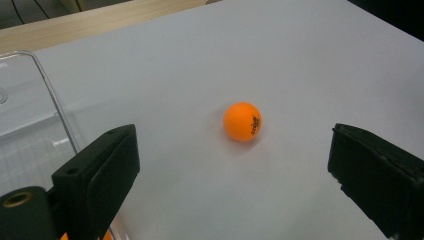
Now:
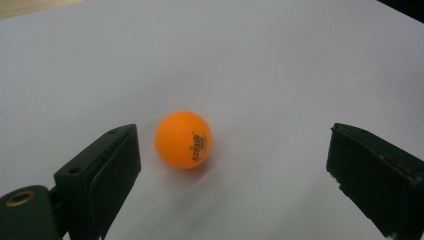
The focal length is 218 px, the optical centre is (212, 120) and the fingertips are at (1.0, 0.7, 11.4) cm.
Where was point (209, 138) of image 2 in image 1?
[260, 120]
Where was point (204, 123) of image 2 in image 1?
[257, 110]
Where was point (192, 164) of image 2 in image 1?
[249, 137]
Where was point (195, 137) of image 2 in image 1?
[254, 118]
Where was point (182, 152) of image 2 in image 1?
[245, 127]
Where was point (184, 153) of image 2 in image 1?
[246, 128]
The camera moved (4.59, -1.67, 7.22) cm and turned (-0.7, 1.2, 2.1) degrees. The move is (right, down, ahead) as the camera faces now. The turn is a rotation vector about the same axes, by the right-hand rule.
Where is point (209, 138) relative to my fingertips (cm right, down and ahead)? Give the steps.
Same point in image 1: (260, 120)
Lens distortion: small
With the camera's turn undone = (260, 120) rotated by (0.7, -1.2, -2.1) degrees = (255, 116)
Disparity in x = 255 - 209 = 46 px
Pixels from centre = 255 - 212 = 43 px
Depth = (focal length * move right - pixels from centre * move ahead) / disparity = (218 * 4.59 - 43 * 7.22) / 46 = (1000.62 - 310.46) / 46 = 690.16 / 46 = 15.0 cm
Right of the camera = (x - centre x) * depth / focal length = (209 - 212) * 15.0 / 218 = -0.2 cm
Down from the camera = (y - centre y) * depth / focal length = (138 - 120) * 15.0 / 218 = 1.2 cm
From the fingertips = (right, down, depth) - fingertips = (-0.2, 1.2, 15.0) - (1.0, 0.7, 11.4) = (-1.2, 0.5, 3.6) cm
Between the fingers? no
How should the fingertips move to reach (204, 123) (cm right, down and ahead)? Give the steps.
Same point in image 1: (257, 110)
Lens distortion: small
With the camera's turn undone = (257, 110) rotated by (0.7, -1.2, -2.1) degrees = (252, 106)
Disparity in x = 252 - 204 = 48 px
Pixels from centre = 252 - 212 = 40 px
Depth = (focal length * move right - pixels from centre * move ahead) / disparity = (218 * 4.59 - 40 * 7.22) / 48 = (1000.62 - 288.8) / 48 = 711.82 / 48 = 14.8 cm
Right of the camera = (x - centre x) * depth / focal length = (204 - 212) * 14.8 / 218 = -0.5 cm
Down from the camera = (y - centre y) * depth / focal length = (123 - 120) * 14.8 / 218 = 0.2 cm
From the fingertips = (right, down, depth) - fingertips = (-0.5, 0.2, 14.8) - (1.0, 0.7, 11.4) = (-1.5, -0.5, 3.4) cm
Between the fingers? no
